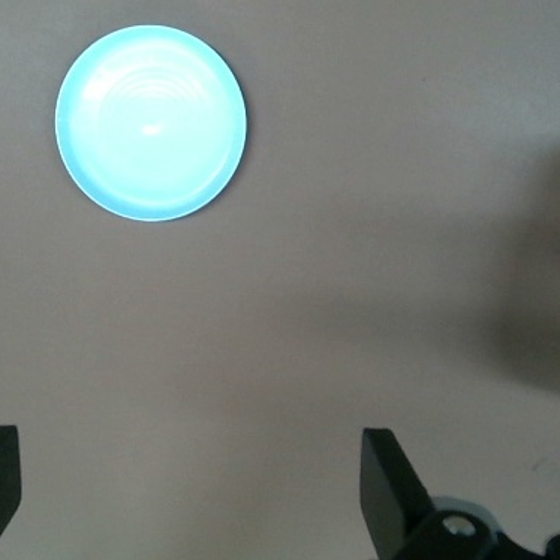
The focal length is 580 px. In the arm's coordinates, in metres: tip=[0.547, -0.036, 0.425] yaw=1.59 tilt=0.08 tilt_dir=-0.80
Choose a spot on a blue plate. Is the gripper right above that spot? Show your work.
Blue plate: pixel (153, 122)
Going straight down, the gripper lands at: (240, 243)
Gap right in the image ≈ -0.083 m
Gap up in the image ≈ 0.122 m
Image right, in the arm's axes = (cos(yaw), sin(yaw)) = (cos(1.59), sin(1.59)) = (-0.019, 1.000)
Image up, in the arm's axes = (-sin(yaw), cos(yaw)) = (-1.000, -0.019)
Move = gap right × image right + gap up × image up = -0.083 × (-0.019, 1.000) + 0.122 × (-1.000, -0.019) = (-0.120, -0.085) m
Target = tip + move = (0.547, -0.036) + (-0.120, -0.085) = (0.427, -0.121) m
Length of the move = √((-0.120)² + (-0.085)²) = 0.147 m
Lined up (within 0.02 m)? 0.147 ≥ 0.02, so no
